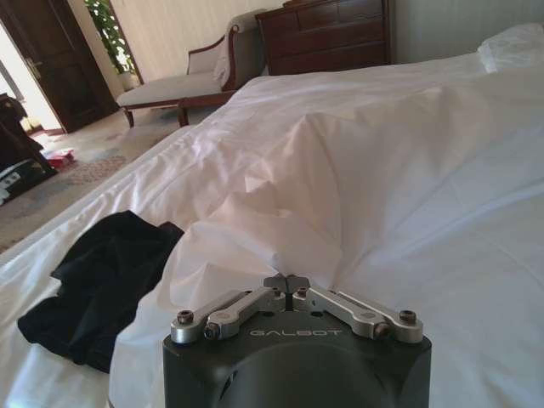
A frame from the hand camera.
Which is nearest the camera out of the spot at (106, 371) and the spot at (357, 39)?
Should be the spot at (106, 371).

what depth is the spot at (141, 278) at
I'd estimate 55.5 cm.

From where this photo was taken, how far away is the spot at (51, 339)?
Roughly 51.4 cm.

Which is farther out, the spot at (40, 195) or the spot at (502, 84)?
The spot at (40, 195), by depth.

